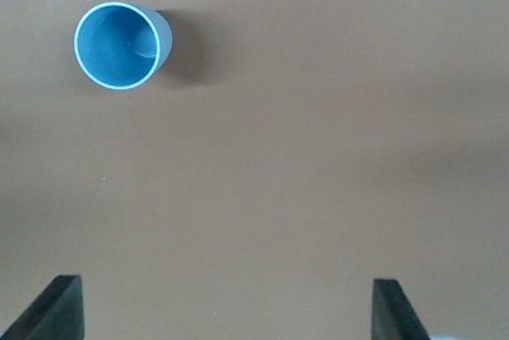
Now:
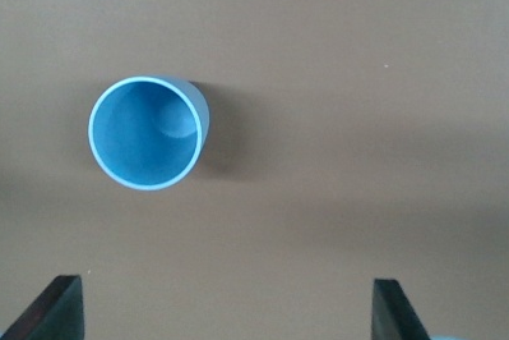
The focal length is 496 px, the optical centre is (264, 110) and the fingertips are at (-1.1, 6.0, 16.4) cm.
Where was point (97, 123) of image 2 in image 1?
[80, 42]
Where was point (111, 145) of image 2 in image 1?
[94, 58]
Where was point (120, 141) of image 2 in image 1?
[102, 55]
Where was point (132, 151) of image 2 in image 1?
[113, 65]
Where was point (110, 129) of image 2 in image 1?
[93, 47]
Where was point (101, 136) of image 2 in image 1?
[85, 52]
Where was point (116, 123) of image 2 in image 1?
[98, 42]
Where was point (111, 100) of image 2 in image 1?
[88, 25]
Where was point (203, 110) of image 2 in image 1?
[162, 26]
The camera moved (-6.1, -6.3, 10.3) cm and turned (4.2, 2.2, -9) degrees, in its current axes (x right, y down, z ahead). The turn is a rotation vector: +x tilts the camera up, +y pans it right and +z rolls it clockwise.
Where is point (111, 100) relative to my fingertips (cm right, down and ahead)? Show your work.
Same point in image 1: (88, 25)
Lens distortion: small
Corrected for the turn = (88, 25) rotated by (-4.2, -2.2, 9) degrees = (81, 33)
Parallax in y = 33 − 100 = -67 px
Pixels from centre = 33 − 110 = -77 px
Depth = (focal length × move down − pixels from centre × move ahead) ÷ parallax = (496 × (-6.3) − (-77) × 10.3) ÷ (-67) = (-3124.8 − (-793.1)) ÷ (-67) = -2331.7 ÷ (-67) = 34.8 cm
Right of the camera = (x − centre x) × depth ÷ focal length = (111 − 264) × 34.8 ÷ 496 = -10.7 cm
Down from the camera = (y − centre y) × depth ÷ focal length = (100 − 110) × 34.8 ÷ 496 = -0.7 cm
From the fingertips = (right, down, depth) − fingertips = (-10.7, -0.7, 34.8) − (-1.1, 6.0, 16.4) = (-9.6, -6.7, 18.4) cm
If I closed now, would that point be between the fingertips? no
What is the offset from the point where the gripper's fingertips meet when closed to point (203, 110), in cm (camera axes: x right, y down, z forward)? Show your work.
Same point in image 1: (162, 26)
Lens distortion: small
Corrected for the turn = (162, 26) rotated by (-4.2, -2.2, 9) degrees = (155, 46)
Parallax in y = 46 − 110 = -64 px
Pixels from centre = 46 − 110 = -64 px
Depth = (focal length × move down − pixels from centre × move ahead) ÷ parallax = (496 × (-6.3) − (-64) × 10.3) ÷ (-64) = (-3124.8 − (-659.2)) ÷ (-64) = -2465.6 ÷ (-64) = 38.5 cm
Right of the camera = (x − centre x) × depth ÷ focal length = (203 − 264) × 38.5 ÷ 496 = -4.7 cm
Down from the camera = (y − centre y) × depth ÷ focal length = (110 − 110) × 38.5 ÷ 496 = 0.0 cm
From the fingertips = (right, down, depth) − fingertips = (-4.7, 0.0, 38.5) − (-1.1, 6.0, 16.4) = (-3.6, -6.0, 22.1) cm
If I closed now, would that point be between the fingertips? no
